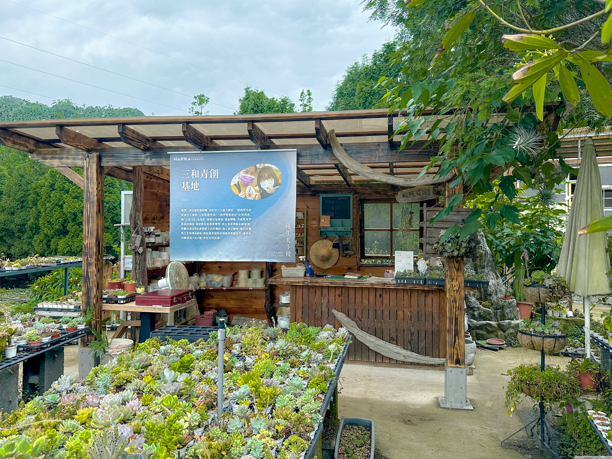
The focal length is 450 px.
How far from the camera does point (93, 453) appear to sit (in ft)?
5.44

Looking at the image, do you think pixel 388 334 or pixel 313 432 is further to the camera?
pixel 388 334

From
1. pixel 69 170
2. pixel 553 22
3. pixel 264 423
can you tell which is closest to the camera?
pixel 264 423

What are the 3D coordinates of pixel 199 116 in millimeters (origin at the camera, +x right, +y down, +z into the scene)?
(-1045, -1115, 4364)

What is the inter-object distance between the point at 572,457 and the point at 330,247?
5.67 metres

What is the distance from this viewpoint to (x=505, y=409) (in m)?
5.07

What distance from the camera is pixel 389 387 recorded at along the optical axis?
5.84 m

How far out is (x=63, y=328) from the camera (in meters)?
5.08

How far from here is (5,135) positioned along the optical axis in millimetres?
5143

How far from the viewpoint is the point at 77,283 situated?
9864 millimetres

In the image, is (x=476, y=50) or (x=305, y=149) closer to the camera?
(x=476, y=50)

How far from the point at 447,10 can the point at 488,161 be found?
127cm

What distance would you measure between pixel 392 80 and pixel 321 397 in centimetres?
269

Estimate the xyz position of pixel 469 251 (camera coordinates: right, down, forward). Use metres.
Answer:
(1.88, 0.25, 5.20)

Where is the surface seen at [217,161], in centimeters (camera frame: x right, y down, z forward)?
(-109, -84, 547)

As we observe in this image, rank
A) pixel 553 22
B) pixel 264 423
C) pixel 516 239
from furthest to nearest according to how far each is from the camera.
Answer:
pixel 516 239 → pixel 553 22 → pixel 264 423

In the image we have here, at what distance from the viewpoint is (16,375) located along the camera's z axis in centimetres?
430

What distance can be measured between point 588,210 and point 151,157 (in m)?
4.78

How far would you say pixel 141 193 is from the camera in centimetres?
769

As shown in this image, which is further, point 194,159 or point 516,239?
point 516,239

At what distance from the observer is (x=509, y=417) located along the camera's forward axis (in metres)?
4.89

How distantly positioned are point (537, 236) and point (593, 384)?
446cm

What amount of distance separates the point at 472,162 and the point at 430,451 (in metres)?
2.59
